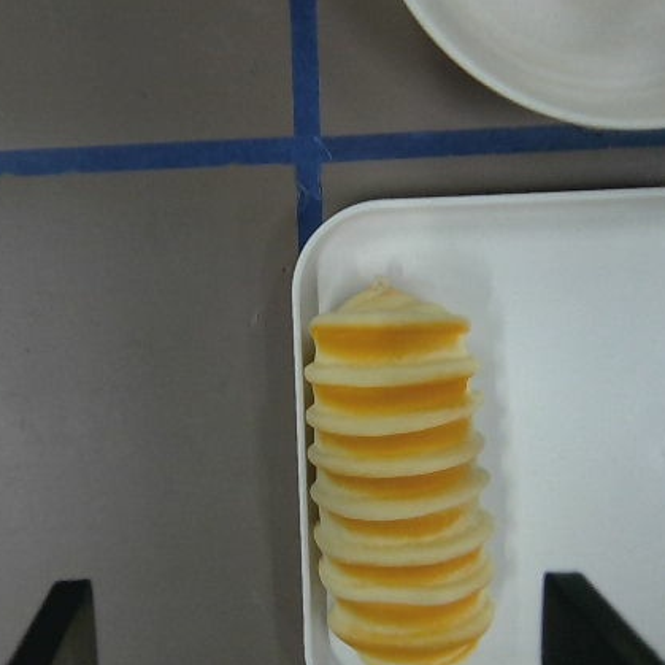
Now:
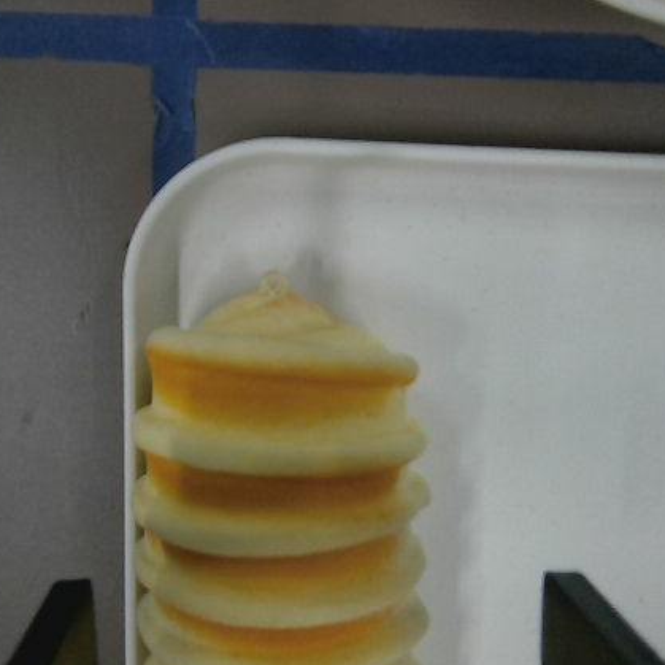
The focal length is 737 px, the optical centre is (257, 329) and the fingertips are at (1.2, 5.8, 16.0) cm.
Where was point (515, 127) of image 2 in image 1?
[507, 181]
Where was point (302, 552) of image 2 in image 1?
[419, 428]
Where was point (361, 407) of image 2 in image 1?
[443, 344]
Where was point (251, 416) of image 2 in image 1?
[384, 355]
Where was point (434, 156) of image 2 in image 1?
[465, 203]
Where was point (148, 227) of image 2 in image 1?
[305, 259]
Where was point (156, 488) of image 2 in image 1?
[327, 406]
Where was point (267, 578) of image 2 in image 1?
[400, 447]
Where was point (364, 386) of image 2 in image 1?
[444, 332]
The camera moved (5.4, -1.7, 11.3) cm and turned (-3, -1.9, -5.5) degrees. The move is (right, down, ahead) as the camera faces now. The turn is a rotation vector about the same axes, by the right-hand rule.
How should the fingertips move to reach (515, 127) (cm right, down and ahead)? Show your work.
Match in image 1: (507, 181)
Lens distortion: small
With the camera's turn undone = (507, 181) rotated by (3, 1.9, 5.5) degrees = (553, 165)
Parallax in x = 553 − 515 = 38 px
Pixels from centre = 553 − 257 = 296 px
Depth = (focal length × move right − pixels from centre × move ahead) ÷ parallax = (737 × 5.4 − 296 × 11.3) ÷ 38 = (3979.8 − 3344.8) ÷ 38 = 635 ÷ 38 = 16.7 cm
Right of the camera = (x − centre x) × depth ÷ focal length = (515 − 257) × 16.7 ÷ 737 = 5.8 cm
Down from the camera = (y − centre y) × depth ÷ focal length = (127 − 329) × 16.7 ÷ 737 = -4.6 cm
Offset = (right, down, depth) − fingertips = (5.8, -4.6, 16.7) − (1.2, 5.8, 16.0) = (4.6, -10.4, 0.7) cm
Would the fingertips close on that exact spot? no
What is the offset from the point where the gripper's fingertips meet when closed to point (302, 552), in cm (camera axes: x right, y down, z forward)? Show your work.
Match in image 1: (419, 428)
Lens distortion: small
With the camera's turn undone = (419, 428) rotated by (3, 1.9, 5.5) degrees = (435, 406)
Parallax in y = 406 − 552 = -146 px
Pixels from centre = 406 − 329 = 77 px
Depth = (focal length × move down − pixels from centre × move ahead) ÷ parallax = (737 × (-1.7) − 77 × 11.3) ÷ (-146) = (-1252.9 − 870.1) ÷ (-146) = -2123 ÷ (-146) = 14.5 cm
Right of the camera = (x − centre x) × depth ÷ focal length = (302 − 257) × 14.5 ÷ 737 = 0.9 cm
Down from the camera = (y − centre y) × depth ÷ focal length = (552 − 329) × 14.5 ÷ 737 = 4.4 cm
Offset = (right, down, depth) − fingertips = (0.9, 4.4, 14.5) − (1.2, 5.8, 16.0) = (-0.3, -1.4, -1.5) cm
Would the fingertips close on that exact spot? maybe
